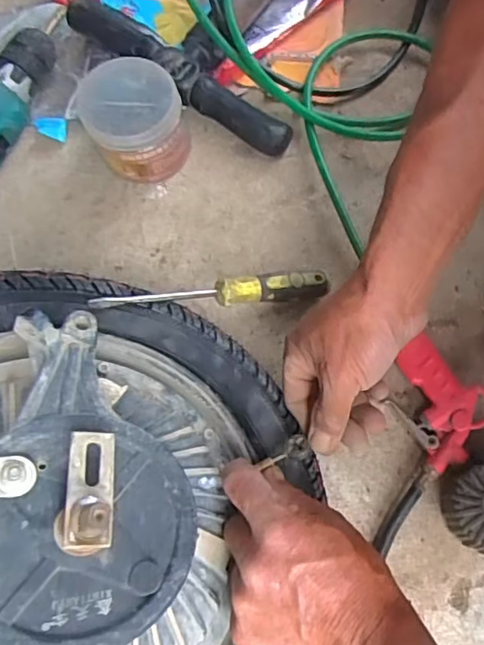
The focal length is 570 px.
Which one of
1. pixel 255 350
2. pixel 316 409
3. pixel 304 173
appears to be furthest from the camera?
pixel 304 173

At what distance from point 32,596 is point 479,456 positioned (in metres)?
0.343

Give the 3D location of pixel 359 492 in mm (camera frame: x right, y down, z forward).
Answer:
(96, 140, 450)

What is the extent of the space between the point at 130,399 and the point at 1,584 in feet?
0.426

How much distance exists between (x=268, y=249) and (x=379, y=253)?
193mm

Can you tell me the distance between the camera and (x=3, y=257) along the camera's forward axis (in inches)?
21.77

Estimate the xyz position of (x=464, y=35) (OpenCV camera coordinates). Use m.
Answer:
(0.123, -0.157, 0.309)

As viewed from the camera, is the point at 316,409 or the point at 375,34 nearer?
the point at 316,409

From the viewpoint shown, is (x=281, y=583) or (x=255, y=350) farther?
(x=255, y=350)

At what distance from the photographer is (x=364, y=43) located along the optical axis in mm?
589

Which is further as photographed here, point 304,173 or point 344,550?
point 304,173

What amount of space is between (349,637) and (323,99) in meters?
0.474

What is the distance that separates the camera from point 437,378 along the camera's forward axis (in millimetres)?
453

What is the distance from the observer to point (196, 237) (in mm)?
538

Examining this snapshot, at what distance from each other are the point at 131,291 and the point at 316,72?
0.300m

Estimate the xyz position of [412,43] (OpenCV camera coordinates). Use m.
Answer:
(0.178, -0.287, 0.588)

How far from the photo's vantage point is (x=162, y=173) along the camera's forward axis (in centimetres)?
55.1

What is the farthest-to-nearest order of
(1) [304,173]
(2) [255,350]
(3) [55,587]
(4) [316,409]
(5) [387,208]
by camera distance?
(1) [304,173], (2) [255,350], (4) [316,409], (5) [387,208], (3) [55,587]

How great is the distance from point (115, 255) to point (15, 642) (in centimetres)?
33.9

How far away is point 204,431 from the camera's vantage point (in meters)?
0.403

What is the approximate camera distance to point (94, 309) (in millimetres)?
415

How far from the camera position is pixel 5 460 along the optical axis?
0.996 ft

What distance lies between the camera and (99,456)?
1.017 feet
